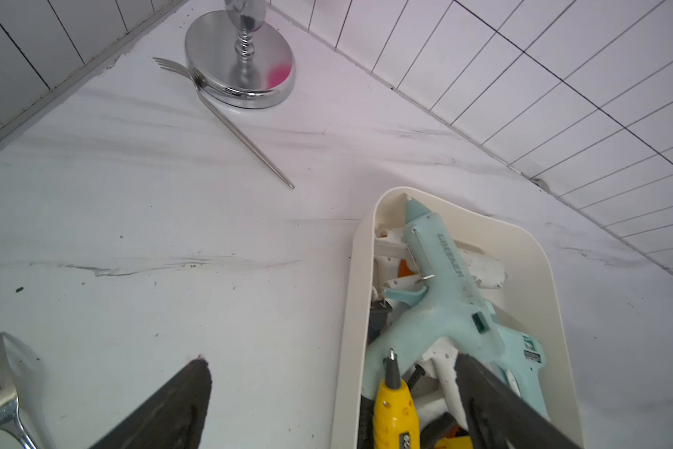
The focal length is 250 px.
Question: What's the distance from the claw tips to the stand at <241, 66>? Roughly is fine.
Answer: roughly 37 cm

